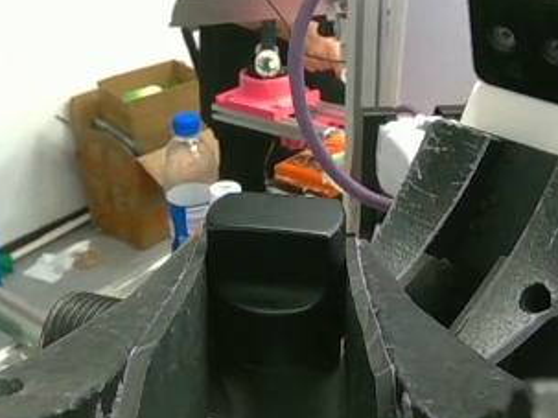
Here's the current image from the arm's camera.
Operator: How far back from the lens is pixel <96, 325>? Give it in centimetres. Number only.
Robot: 9.5
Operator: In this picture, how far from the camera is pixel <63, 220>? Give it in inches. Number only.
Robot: 106.9
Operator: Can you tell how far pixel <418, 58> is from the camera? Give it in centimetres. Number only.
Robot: 74.1
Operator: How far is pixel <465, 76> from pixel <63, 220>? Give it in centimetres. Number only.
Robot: 223.5
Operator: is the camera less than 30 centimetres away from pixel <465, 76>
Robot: Nope
